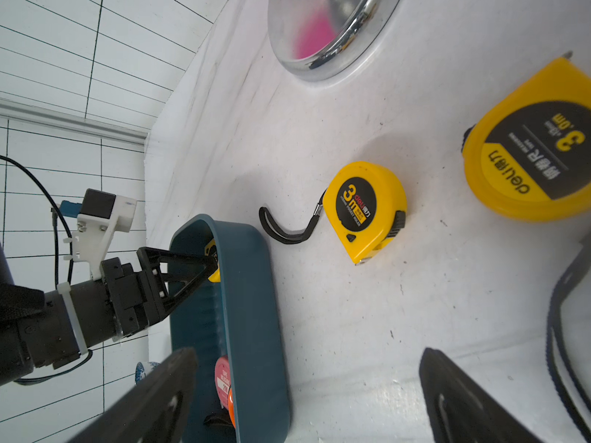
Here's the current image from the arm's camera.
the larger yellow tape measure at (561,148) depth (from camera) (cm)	9.5
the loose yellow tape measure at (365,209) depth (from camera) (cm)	16.1
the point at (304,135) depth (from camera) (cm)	24.4
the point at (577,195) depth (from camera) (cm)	9.1
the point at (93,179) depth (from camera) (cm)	70.9
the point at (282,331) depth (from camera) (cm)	26.4
